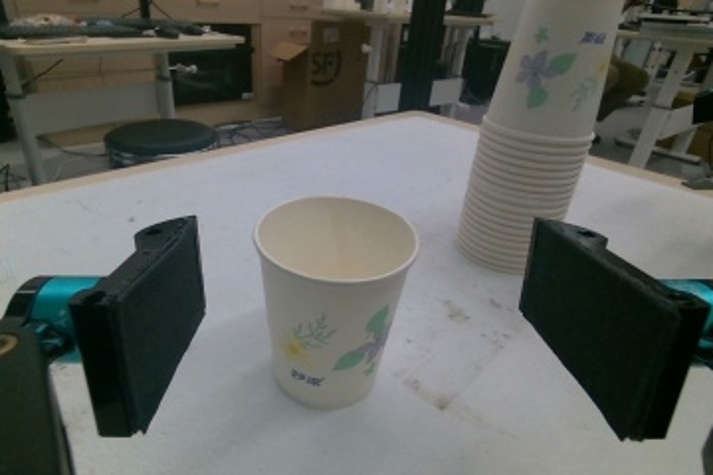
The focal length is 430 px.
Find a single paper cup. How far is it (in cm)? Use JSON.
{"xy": [335, 297], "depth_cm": 15.6}
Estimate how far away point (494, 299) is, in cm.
28.5
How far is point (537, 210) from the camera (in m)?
0.289
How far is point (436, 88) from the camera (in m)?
2.566
